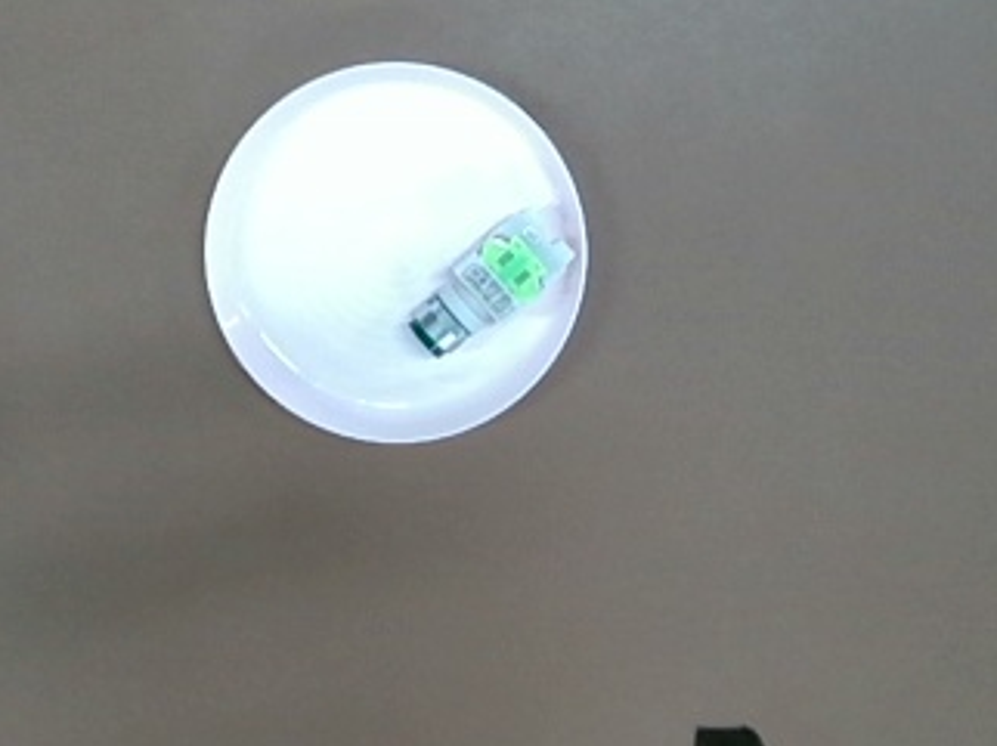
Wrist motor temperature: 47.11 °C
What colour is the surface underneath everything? Greyish brown
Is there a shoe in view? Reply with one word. No
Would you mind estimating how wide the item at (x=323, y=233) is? 18.6 centimeters.
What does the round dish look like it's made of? Smooth plastic, it seems
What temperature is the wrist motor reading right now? 47.11 °C
